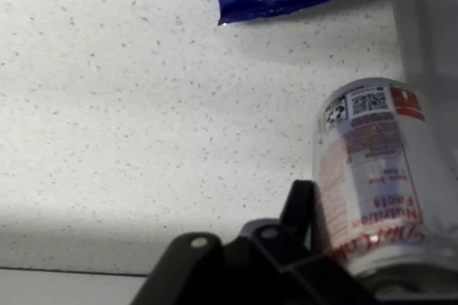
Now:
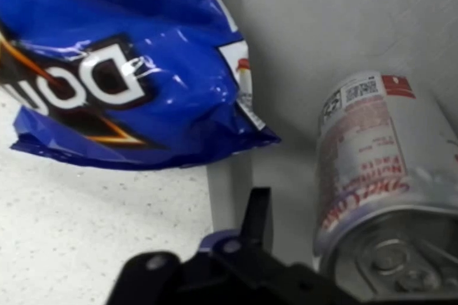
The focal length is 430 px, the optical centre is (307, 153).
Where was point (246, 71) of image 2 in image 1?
out of view
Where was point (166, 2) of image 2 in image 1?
out of view
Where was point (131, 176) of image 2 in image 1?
[311, 31]
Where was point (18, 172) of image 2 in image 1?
[216, 59]
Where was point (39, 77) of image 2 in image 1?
out of view
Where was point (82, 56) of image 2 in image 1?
out of view
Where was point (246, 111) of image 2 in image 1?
out of view
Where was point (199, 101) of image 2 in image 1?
out of view
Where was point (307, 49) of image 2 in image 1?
out of view
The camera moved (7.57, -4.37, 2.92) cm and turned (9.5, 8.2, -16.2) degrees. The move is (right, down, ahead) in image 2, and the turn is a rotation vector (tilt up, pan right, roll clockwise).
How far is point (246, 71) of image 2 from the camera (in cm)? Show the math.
Same point in image 1: out of view, so can't triangulate
Depth ≈ 16.8 cm
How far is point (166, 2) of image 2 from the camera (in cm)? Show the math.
Same point in image 1: out of view, so can't triangulate
Depth ≈ 14.6 cm
